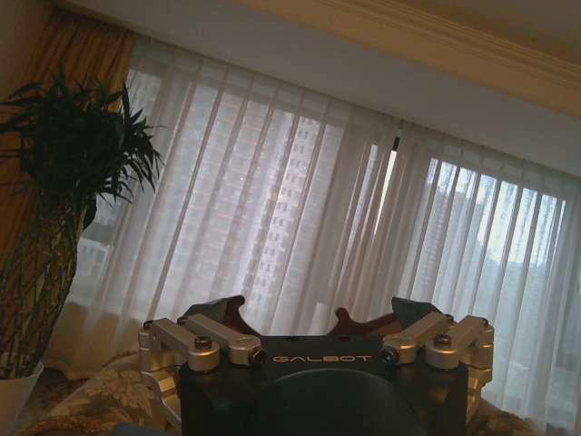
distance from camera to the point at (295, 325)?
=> around 2.50 meters
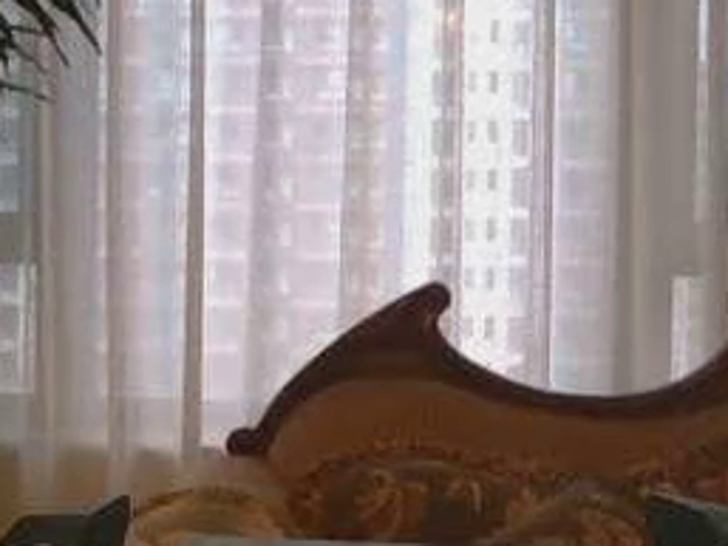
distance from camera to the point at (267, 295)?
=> around 2.52 meters
